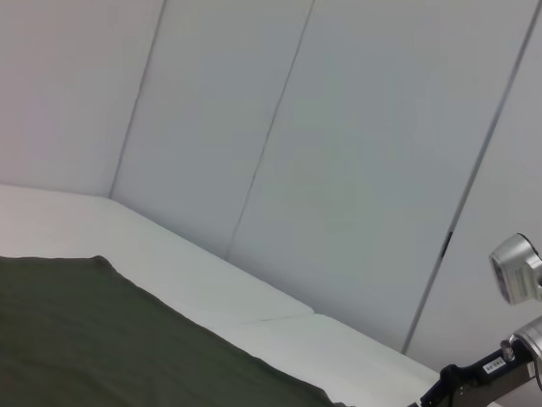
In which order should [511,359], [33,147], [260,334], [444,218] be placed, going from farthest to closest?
[33,147], [444,218], [260,334], [511,359]

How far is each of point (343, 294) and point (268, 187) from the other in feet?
0.791

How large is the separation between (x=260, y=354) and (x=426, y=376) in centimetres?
27.2

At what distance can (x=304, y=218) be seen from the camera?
3.406ft

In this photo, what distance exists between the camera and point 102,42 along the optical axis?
1132 millimetres

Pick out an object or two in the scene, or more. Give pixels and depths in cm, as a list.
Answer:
- shirt (99, 353): 55.5 cm

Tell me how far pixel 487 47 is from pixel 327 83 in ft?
0.865

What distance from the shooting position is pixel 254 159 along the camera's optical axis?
109.9 cm

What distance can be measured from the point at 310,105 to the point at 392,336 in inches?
16.47

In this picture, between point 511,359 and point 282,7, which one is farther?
point 282,7

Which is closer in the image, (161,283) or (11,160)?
(161,283)

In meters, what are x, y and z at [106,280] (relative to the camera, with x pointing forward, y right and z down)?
(0.749, -0.210, 0.099)

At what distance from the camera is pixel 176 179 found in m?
1.187

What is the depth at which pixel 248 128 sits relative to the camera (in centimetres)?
111.1

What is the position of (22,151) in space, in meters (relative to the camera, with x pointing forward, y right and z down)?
(1.072, -0.453, -0.095)

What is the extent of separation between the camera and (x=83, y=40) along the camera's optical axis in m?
1.097

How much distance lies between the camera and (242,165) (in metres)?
1.113

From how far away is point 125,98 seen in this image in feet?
3.989
